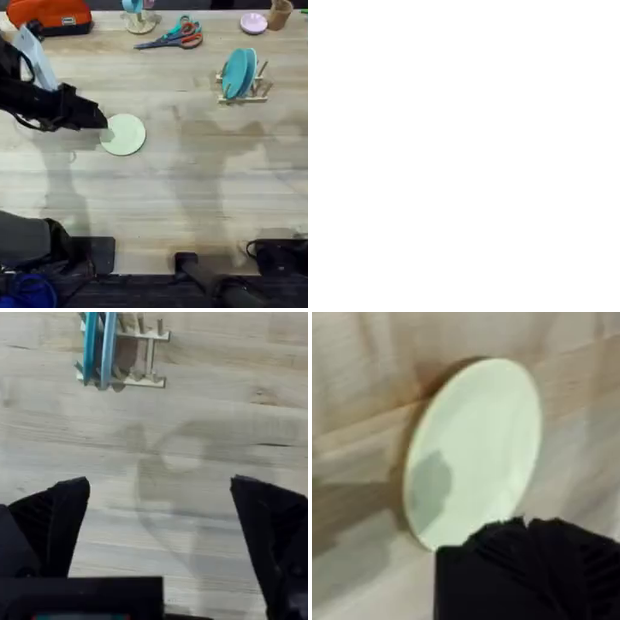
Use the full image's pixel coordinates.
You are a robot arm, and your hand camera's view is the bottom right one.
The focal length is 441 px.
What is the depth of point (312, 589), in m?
0.21
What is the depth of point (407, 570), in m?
0.25
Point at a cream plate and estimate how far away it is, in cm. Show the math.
Location: (474, 449)
Edges: (434, 551), (505, 358)
Apparent size = sqrt((505 - 434)^2 + (551 - 358)^2) = 206 px
Actual size: about 11.5 cm
Depth = focal length * actual size / apparent size = 441 * 11.5 / 206 = 24.6 cm
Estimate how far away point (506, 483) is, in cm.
28.7
